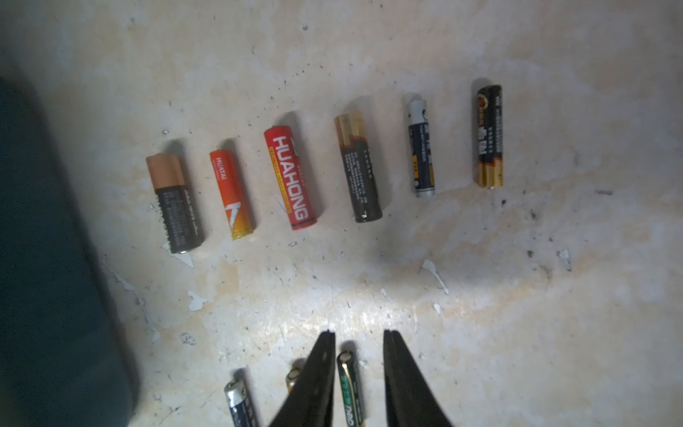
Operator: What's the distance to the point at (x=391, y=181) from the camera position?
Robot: The point at (x=391, y=181) sits about 123 millimetres away.
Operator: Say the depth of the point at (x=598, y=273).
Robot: Somewhere near 120 millimetres.
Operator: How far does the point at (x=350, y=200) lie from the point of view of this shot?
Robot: Looks like 118 millimetres.
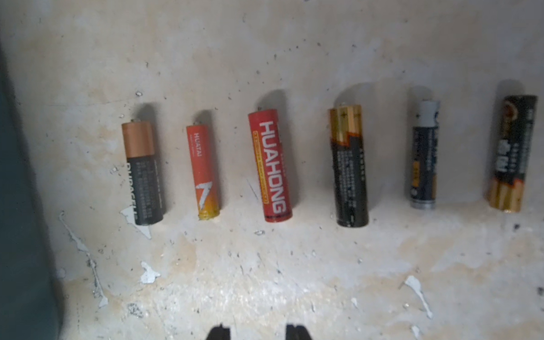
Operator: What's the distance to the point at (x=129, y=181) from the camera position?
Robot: The point at (x=129, y=181) sits about 158 millimetres away.
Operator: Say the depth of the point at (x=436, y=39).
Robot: Somewhere near 135 millimetres.
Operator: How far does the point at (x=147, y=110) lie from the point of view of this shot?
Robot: Looks like 152 millimetres.
